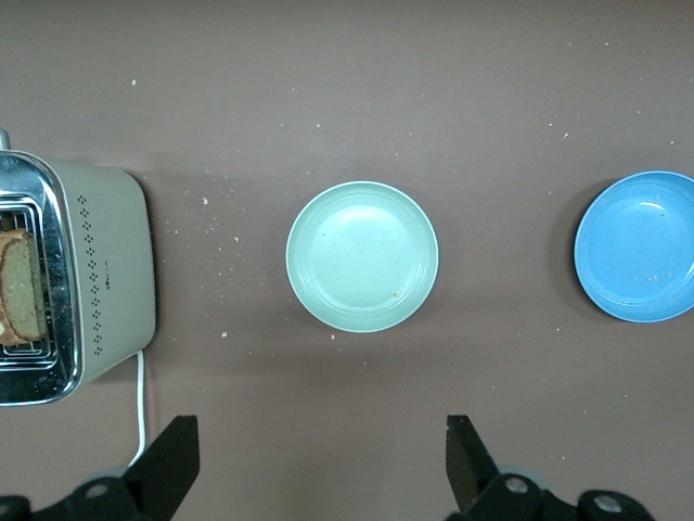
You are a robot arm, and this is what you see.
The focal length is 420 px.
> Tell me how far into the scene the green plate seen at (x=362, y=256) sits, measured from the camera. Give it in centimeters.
~56.6 cm
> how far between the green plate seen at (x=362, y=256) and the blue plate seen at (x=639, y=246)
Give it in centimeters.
~36.9 cm
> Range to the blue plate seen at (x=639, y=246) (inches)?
~21.9 in
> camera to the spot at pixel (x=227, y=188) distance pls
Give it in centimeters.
~56.2 cm
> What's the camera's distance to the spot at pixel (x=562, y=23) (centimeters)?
~53.2 cm
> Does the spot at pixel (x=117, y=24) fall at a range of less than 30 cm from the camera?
No
